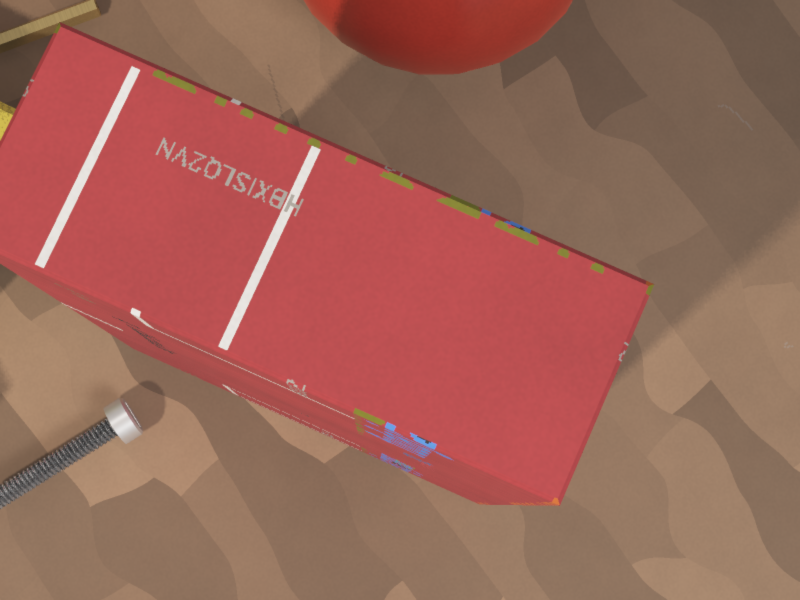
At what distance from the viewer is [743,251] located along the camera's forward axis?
0.406m

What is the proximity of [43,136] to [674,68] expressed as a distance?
22.9 cm

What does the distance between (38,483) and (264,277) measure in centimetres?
18.4

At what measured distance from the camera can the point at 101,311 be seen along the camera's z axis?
26.5 cm

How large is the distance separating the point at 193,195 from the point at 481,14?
0.144 metres

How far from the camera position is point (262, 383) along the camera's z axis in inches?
10.34

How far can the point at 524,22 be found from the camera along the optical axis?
14.23 inches

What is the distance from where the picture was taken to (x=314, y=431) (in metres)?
0.397

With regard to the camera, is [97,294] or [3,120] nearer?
[97,294]

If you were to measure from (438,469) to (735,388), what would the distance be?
13.9 cm

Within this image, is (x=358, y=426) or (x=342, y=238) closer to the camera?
(x=342, y=238)

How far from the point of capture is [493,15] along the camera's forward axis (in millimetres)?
354

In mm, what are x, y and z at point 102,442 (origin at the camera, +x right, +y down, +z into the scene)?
(-78, 37, 389)

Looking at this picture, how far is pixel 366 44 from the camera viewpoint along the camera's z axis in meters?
0.368

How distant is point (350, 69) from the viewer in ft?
1.349

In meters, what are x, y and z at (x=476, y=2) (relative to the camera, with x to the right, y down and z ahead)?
(0.018, -0.070, 0.350)

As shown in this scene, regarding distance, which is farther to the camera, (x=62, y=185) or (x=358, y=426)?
(x=358, y=426)
